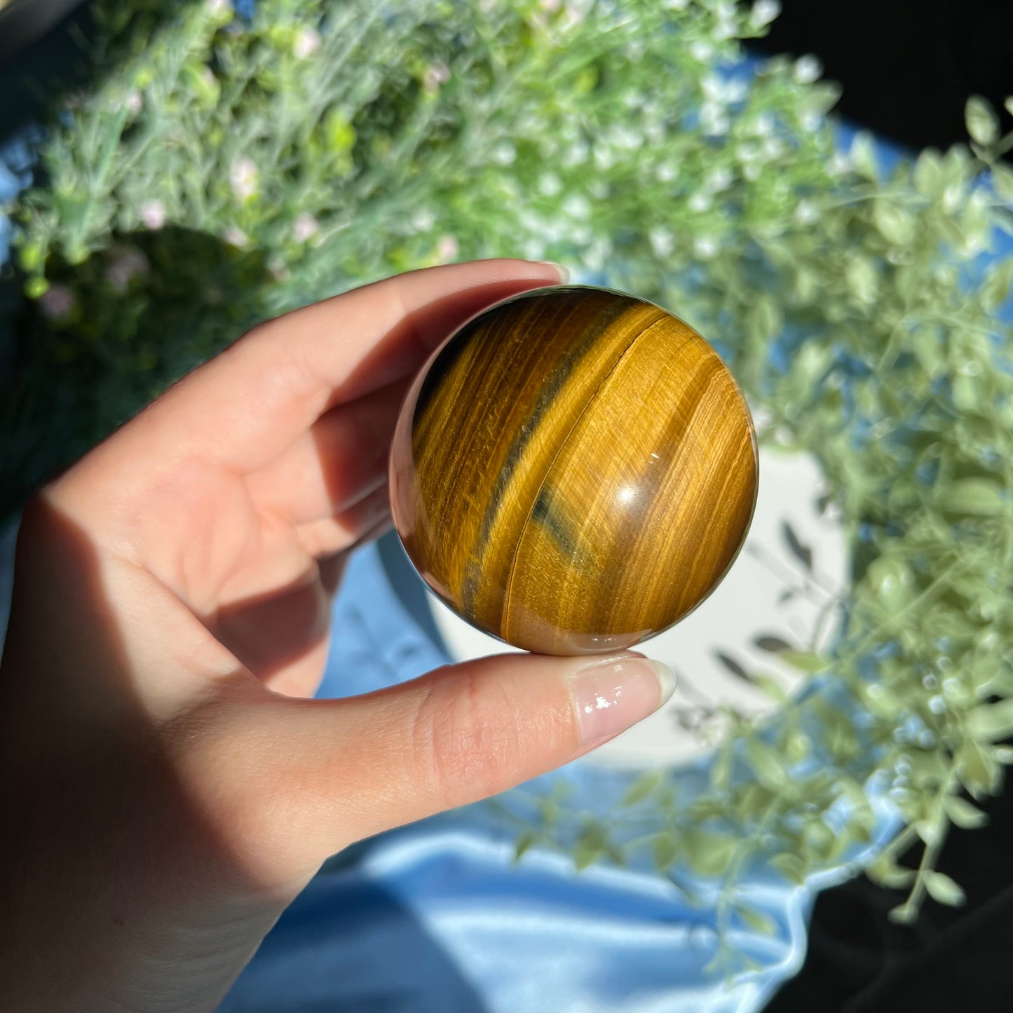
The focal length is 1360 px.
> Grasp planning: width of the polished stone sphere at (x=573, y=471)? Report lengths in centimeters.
5.8 centimeters
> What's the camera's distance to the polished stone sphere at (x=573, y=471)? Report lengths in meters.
0.211 meters
